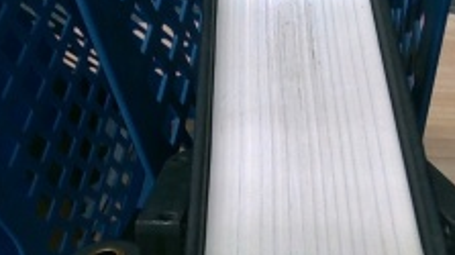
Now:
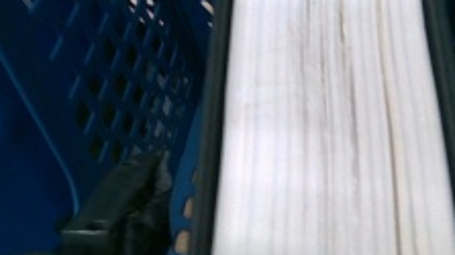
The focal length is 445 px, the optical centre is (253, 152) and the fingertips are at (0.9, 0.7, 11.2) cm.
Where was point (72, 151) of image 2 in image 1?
[16, 216]
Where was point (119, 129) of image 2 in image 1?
[67, 185]
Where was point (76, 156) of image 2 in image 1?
[21, 219]
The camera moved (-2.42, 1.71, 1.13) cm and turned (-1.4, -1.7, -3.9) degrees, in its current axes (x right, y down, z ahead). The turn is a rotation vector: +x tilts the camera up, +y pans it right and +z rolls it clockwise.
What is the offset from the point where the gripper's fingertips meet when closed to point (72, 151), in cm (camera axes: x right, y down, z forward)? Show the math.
In image 1: (16, 216)
Lens distortion: small
Without the rotation = (16, 216) rotated by (1.4, 1.7, 3.9) degrees = (30, 189)
Parallax in x = 30 − 72 = -42 px
Pixels from centre = 30 − 253 = -223 px
Depth = (focal length × move right − pixels from centre × move ahead) / parallax = (445 × (-2.42) − (-223) × 1.13) / (-42) = (-1076.9 − (-251.99)) / (-42) = -824.91 / (-42) = 19.6 cm
Right of the camera = (x − centre x) × depth / focal length = (72 − 253) × 19.6 / 445 = -8.0 cm
Down from the camera = (y − centre y) × depth / focal length = (151 − 152) × 19.6 / 445 = 0.0 cm
Offset = (right, down, depth) − fingertips = (-8.0, 0.0, 19.6) − (0.9, 0.7, 11.2) = (-8.9, -0.7, 8.4) cm
Between the fingers? no
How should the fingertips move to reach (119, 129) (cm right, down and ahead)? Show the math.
In image 1: (67, 185)
Lens distortion: small
Without the rotation = (67, 185) rotated by (1.4, 1.7, 3.9) degrees = (81, 162)
Parallax in x = 81 − 119 = -38 px
Pixels from centre = 81 − 253 = -172 px
Depth = (focal length × move right − pixels from centre × move ahead) / parallax = (445 × (-2.42) − (-172) × 1.13) / (-38) = (-1076.9 − (-194.36)) / (-38) = -882.54 / (-38) = 23.2 cm
Right of the camera = (x − centre x) × depth / focal length = (119 − 253) × 23.2 / 445 = -7.0 cm
Down from the camera = (y − centre y) × depth / focal length = (129 − 152) × 23.2 / 445 = -1.2 cm
Offset = (right, down, depth) − fingertips = (-7.0, -1.2, 23.2) − (0.9, 0.7, 11.2) = (-7.9, -1.9, 12.0) cm
Between the fingers? no
